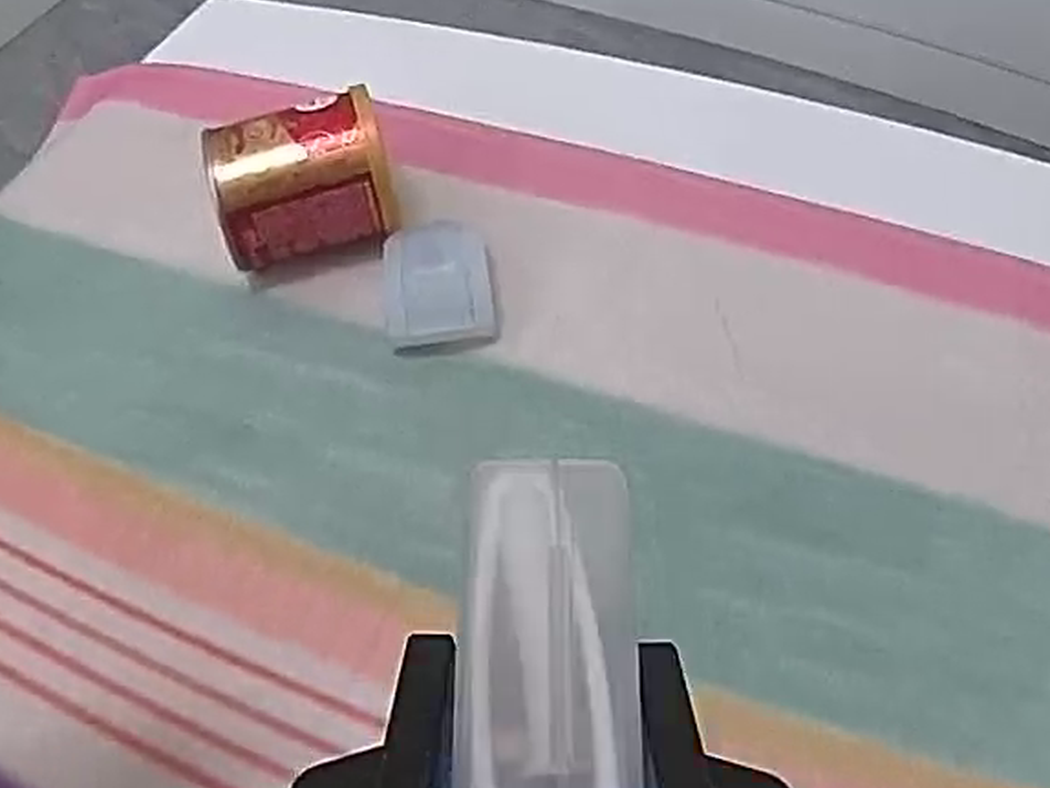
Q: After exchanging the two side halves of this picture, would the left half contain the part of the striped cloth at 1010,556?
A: yes
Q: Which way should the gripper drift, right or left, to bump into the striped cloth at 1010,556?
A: right
